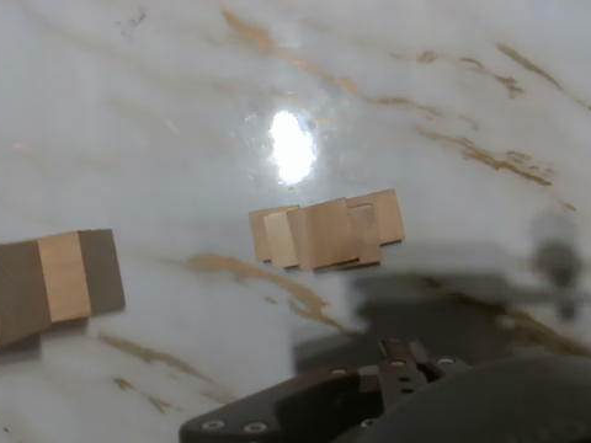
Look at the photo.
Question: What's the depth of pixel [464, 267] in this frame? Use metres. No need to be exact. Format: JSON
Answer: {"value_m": 0.35}

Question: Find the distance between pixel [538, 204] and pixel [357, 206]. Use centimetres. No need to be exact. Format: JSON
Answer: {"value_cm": 12}

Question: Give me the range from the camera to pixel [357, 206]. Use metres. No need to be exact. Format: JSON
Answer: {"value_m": 0.31}

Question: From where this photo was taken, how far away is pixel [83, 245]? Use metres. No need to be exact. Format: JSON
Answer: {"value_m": 0.31}

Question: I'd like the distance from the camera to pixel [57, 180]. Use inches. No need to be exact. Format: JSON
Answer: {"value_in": 14}

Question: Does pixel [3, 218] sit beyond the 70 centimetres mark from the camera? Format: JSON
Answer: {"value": false}

